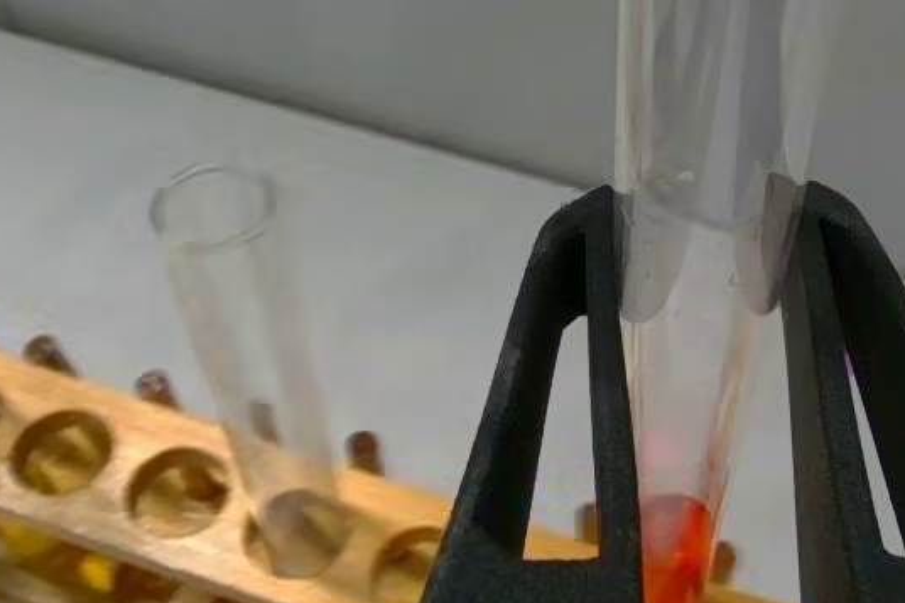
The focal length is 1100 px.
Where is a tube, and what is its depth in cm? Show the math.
Location: (215, 206)
Opposite edges: (210, 384), (308, 352)
Size in the image = sqrt((308 - 210)^2 + (384 - 352)^2) = 103 px
Physical size: about 1.6 cm
Depth = focal length * physical size / size in the image = 1100 * 1.6 / 103 = 17.1 cm
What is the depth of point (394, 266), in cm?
40.3
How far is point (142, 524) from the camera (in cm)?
24.1
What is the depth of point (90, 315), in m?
0.382
